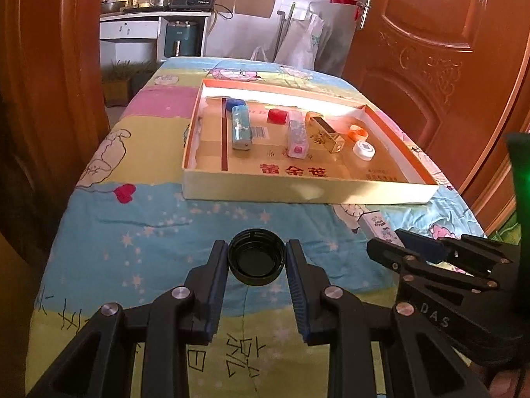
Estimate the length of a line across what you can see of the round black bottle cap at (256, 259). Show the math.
Actual size: about 3.1 cm
Edge pixels: (256, 228), (256, 286)
Size in pixels = 286 - 228 = 58 px
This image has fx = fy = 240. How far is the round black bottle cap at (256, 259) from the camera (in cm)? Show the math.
Distance = focal length * actual size / size in pixels = 240 * 3.1 / 58 = 12.8 cm
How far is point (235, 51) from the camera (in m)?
1.87
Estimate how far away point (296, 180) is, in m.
0.20
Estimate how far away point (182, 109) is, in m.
0.32
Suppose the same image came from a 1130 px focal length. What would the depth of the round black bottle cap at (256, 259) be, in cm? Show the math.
Distance = focal length * actual size / size in pixels = 1130 * 3.1 / 58 = 60.4 cm
